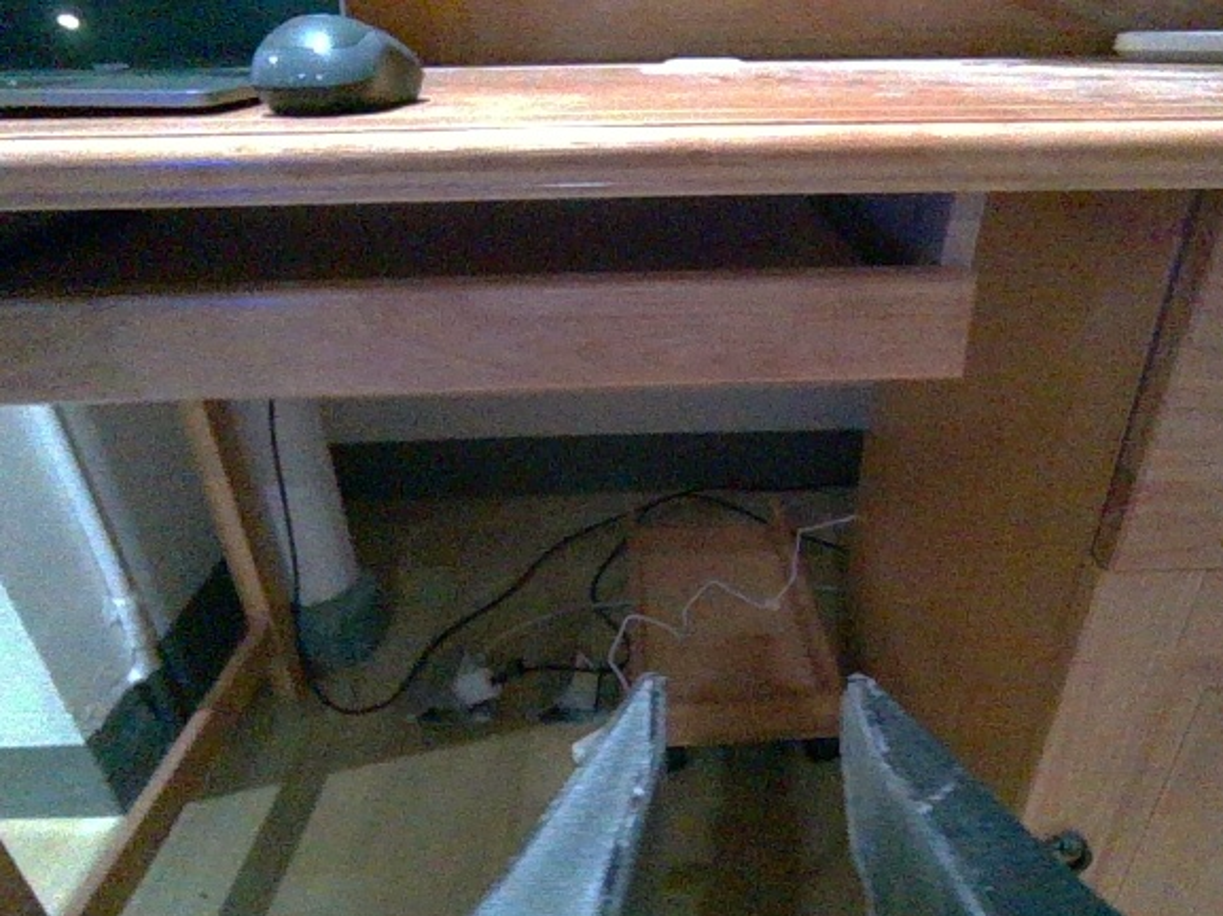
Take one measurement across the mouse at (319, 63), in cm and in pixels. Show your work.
Physical span ≈ 7.7 cm
Edge pixels: (250, 70), (417, 55)
Span in pixels = √((417 − 250)² + (70 − 55)²) = 168 px
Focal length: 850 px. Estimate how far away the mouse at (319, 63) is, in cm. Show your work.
Depth = focal length × physical span / span in pixels = 850 × 7.7 / 168 = 39.0 cm
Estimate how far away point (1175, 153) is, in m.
0.329
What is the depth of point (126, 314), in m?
0.351
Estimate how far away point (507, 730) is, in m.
1.038
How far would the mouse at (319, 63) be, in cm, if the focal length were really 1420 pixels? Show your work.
Depth = focal length × physical span / span in pixels = 1420 × 7.7 / 168 = 65.1 cm
